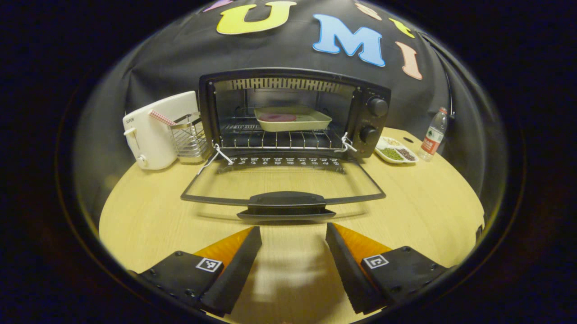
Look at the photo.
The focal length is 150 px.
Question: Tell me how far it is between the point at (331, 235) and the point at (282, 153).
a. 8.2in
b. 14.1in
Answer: a.

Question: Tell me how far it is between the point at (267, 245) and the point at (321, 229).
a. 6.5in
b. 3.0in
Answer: b.

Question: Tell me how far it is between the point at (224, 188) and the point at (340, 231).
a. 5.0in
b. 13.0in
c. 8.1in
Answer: c.

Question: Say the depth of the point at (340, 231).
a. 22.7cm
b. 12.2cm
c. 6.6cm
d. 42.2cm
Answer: b.

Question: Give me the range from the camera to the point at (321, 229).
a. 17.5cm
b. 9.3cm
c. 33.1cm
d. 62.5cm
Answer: a.

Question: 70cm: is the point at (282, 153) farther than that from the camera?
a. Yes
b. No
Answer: b.

